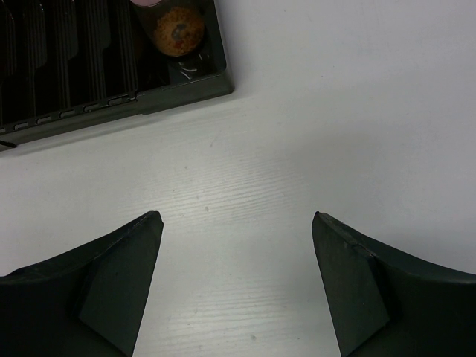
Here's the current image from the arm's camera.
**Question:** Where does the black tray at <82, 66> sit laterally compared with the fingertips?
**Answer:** 182 mm left

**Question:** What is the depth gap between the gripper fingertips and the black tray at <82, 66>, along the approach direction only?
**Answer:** 238 mm

